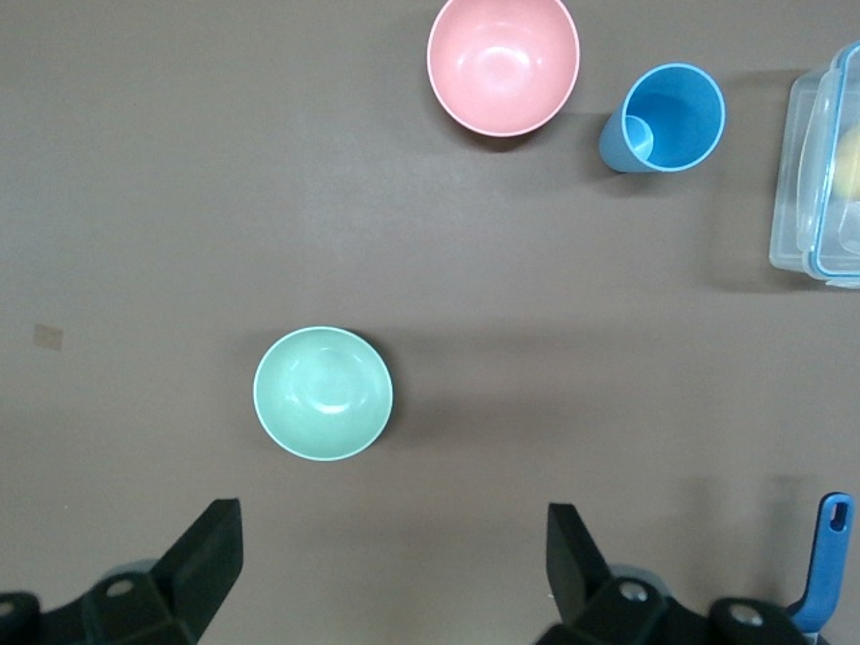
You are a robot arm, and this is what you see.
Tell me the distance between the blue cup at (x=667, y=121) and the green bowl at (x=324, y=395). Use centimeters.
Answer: I'd say 43.4 cm.
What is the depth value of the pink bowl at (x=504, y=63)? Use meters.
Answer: 0.494 m.
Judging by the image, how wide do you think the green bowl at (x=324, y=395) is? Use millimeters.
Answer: Around 140 mm, I'd say.
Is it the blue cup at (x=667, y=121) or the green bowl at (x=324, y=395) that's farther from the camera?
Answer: That's the green bowl.
